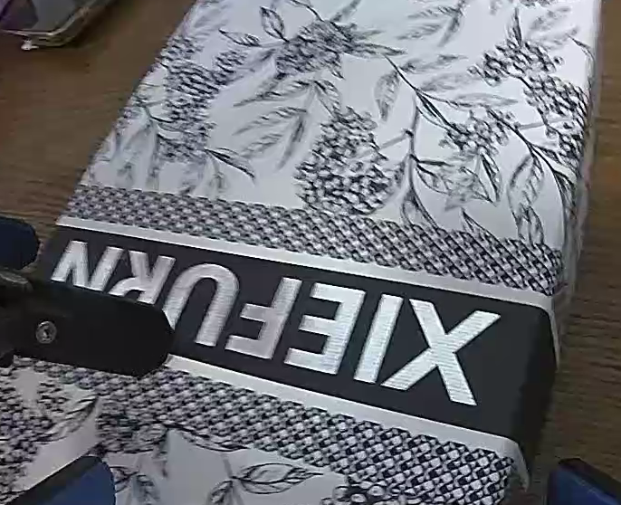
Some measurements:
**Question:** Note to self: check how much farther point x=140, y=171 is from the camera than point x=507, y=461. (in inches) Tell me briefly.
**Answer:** Close to 3.2 inches.

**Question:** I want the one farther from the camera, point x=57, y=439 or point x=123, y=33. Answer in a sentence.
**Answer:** It would be point x=123, y=33.

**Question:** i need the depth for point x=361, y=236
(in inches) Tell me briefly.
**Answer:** Somewhere near 6.6 inches.

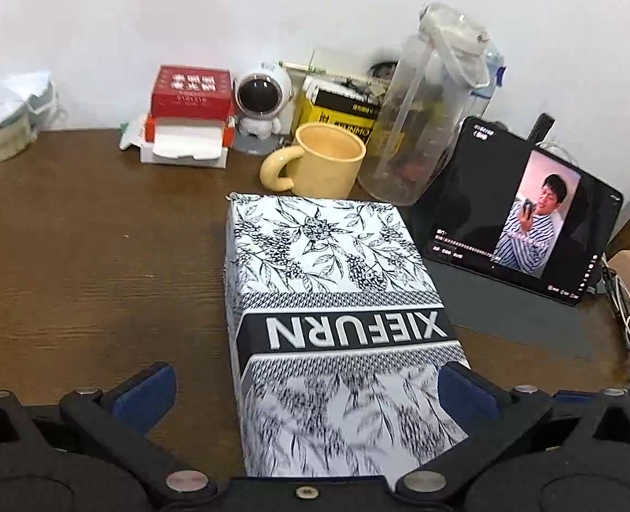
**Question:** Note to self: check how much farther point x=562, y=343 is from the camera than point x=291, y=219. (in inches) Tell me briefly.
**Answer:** Close to 5.7 inches.

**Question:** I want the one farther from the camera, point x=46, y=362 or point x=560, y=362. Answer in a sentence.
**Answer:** It would be point x=560, y=362.

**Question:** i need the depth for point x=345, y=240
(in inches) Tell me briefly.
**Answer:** Somewhere near 12.4 inches.

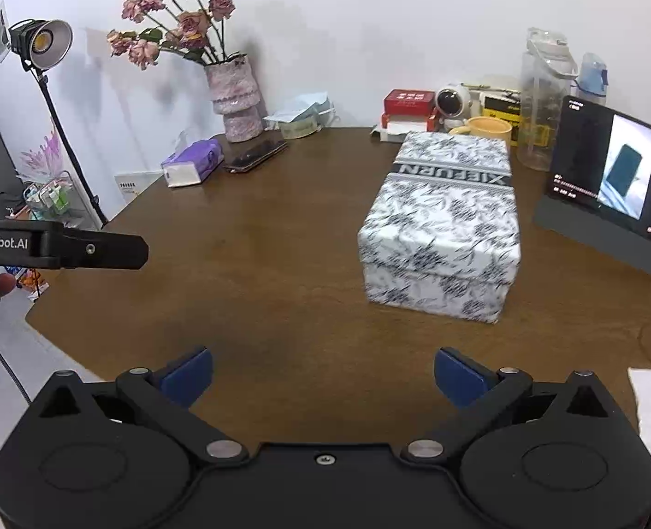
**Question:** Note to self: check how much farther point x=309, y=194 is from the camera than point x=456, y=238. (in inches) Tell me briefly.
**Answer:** Close to 11.9 inches.

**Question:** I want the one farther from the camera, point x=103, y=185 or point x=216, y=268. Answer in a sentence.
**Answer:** It would be point x=103, y=185.

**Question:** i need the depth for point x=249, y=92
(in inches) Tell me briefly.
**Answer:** Somewhere near 31.5 inches.

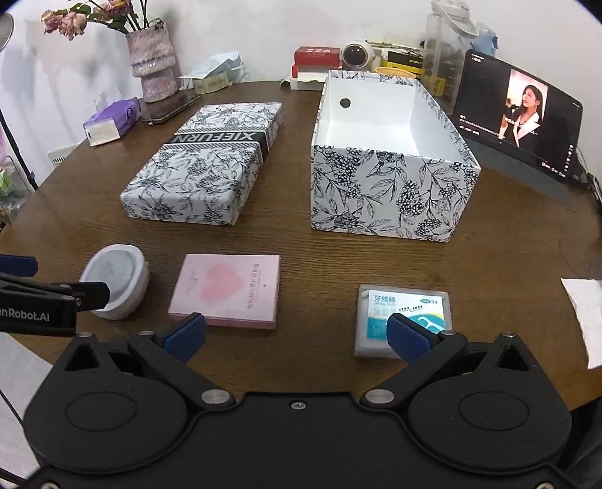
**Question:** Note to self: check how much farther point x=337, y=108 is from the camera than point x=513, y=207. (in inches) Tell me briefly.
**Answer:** Close to 4.7 inches.

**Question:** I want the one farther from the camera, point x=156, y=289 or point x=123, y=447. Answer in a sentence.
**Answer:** It would be point x=156, y=289.

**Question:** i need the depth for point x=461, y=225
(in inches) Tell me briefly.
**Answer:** Somewhere near 11.7 inches.

